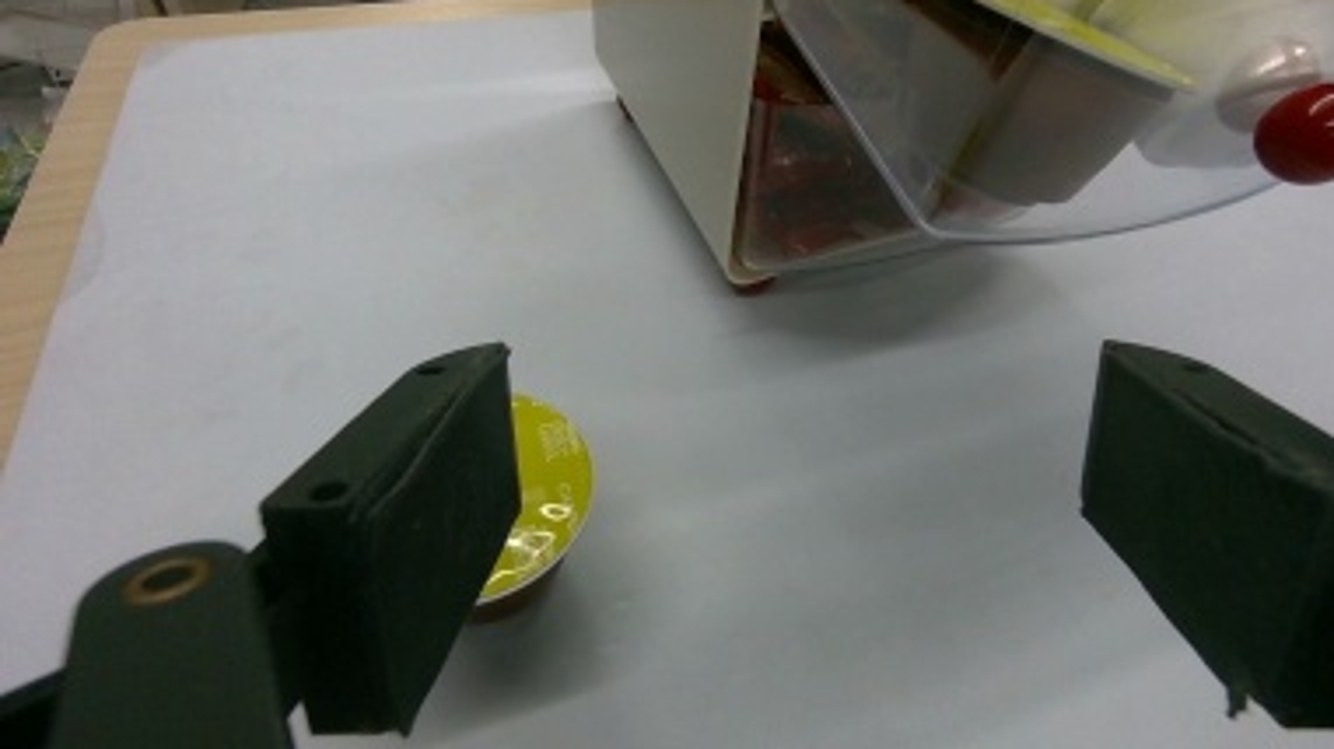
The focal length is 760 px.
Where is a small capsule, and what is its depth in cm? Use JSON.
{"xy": [540, 495], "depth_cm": 16.1}
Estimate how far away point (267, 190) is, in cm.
28.5
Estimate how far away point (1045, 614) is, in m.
0.189
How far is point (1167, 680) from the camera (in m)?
0.180
